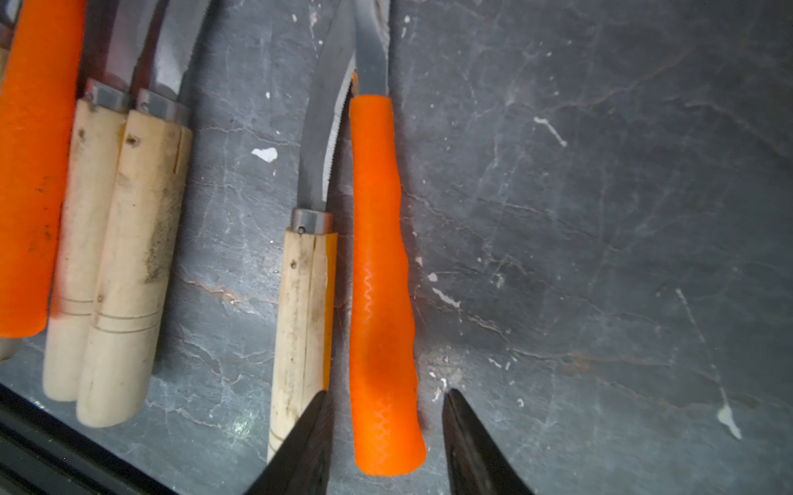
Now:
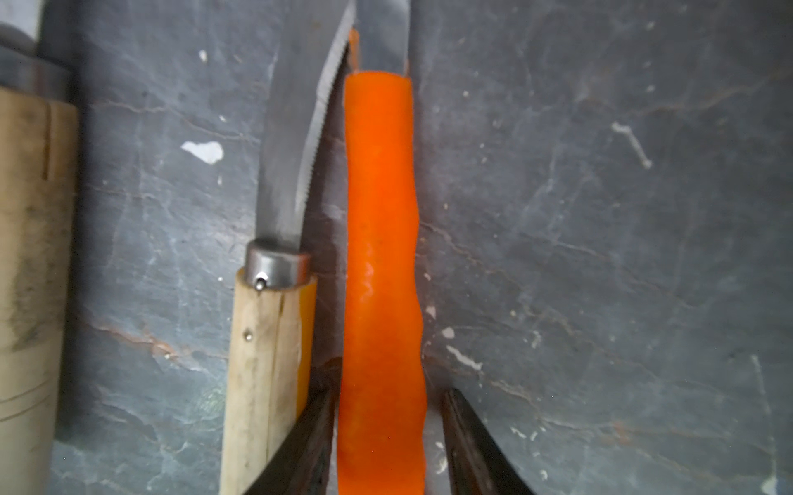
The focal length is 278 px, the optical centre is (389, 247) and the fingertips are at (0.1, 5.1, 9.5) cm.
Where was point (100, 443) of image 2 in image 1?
[180, 376]
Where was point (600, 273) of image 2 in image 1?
[541, 225]
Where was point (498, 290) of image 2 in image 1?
[466, 241]
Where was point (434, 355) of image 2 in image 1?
[423, 296]
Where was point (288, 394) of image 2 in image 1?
[319, 309]
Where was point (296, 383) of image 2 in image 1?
[324, 302]
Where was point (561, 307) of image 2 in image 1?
[515, 253]
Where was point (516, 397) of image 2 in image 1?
[489, 330]
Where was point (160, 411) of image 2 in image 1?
[224, 347]
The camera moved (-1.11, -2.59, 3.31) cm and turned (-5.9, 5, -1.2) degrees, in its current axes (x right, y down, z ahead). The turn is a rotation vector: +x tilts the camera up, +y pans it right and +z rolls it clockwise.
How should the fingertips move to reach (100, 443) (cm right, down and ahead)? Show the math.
Same point in image 1: (180, 376)
Lens distortion: small
Corrected for the turn = (180, 376) rotated by (5.9, -5, 1.2) degrees = (147, 346)
Shift in y = 346 - 443 = -97 px
Pixels from centre = 346 - 247 = 99 px
Depth = (focal length · move down - pixels from centre · move ahead) / shift = (278 · (-2.59) - 99 · 3.31) / (-97) = (-720.02 - 327.69) / (-97) = -1047.71 / (-97) = 10.8 cm
Right of the camera ≈ -11.3 cm
Down from the camera ≈ 7.2 cm
Offset = (right, down, depth) - fingertips = (-11.3, 7.2, 10.8) - (0.1, 5.1, 9.5) = (-11.4, 2.1, 1.3) cm
If I closed now, would that point be between the fingertips? no
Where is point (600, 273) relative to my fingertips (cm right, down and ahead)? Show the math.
Same point in image 1: (541, 225)
Lens distortion: small
Corrected for the turn = (541, 225) rotated by (5.9, -5, 1.2) degrees = (513, 200)
Shift in x = 513 - 600 = -87 px
Pixels from centre = 513 - 389 = 124 px
Depth = (focal length · move right - pixels from centre · move ahead) / shift = (278 · (-1.11) - 124 · 3.31) / (-87) = (-308.58 - 410.44) / (-87) = -719.02 / (-87) = 8.3 cm
Right of the camera = (x - centre x) · depth / focal length = (600 - 389) · 8.3 / 278 = 6.3 cm
Down from the camera = (y - centre y) · depth / focal length = (273 - 247) · 8.3 / 278 = 0.8 cm
Offset = (right, down, depth) - fingertips = (6.3, 0.8, 8.3) - (0.1, 5.1, 9.5) = (6.2, -4.3, -1.2) cm
If I closed now, would that point be between the fingertips? no
